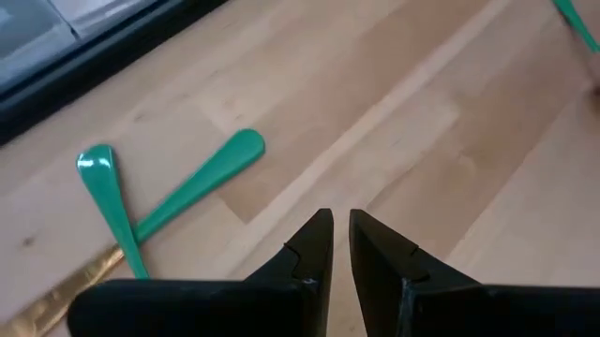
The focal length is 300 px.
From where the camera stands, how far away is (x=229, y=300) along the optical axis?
0.112 ft

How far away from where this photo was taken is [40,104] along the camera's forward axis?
0.19m

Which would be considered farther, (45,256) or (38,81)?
(38,81)

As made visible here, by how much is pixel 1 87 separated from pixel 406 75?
260 mm

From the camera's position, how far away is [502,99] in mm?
210

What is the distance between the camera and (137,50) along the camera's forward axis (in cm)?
21.3

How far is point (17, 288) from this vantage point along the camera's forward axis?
15.8cm

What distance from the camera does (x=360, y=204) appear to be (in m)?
0.18

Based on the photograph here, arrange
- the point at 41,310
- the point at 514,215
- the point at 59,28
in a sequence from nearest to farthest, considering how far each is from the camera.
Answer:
the point at 41,310
the point at 514,215
the point at 59,28

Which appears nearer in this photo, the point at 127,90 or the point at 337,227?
the point at 337,227

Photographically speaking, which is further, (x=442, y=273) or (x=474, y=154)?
(x=474, y=154)

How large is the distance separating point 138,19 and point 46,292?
0.586 feet

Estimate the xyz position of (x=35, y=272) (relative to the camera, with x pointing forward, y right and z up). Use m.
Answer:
(0.161, -0.143, -0.054)

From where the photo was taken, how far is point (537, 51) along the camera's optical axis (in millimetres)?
227

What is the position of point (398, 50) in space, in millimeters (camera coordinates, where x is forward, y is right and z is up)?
(224, 71, 90)

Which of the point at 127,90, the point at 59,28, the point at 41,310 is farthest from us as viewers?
the point at 59,28

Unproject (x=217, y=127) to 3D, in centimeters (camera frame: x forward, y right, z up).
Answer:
(19.7, -5.5, 2.8)

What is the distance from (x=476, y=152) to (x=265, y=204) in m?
0.14

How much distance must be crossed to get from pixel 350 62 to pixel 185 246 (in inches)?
6.49

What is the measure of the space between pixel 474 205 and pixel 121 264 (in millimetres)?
205

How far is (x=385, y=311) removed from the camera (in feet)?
0.21

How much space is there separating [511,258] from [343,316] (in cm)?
10.1

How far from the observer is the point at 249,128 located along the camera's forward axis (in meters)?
0.20
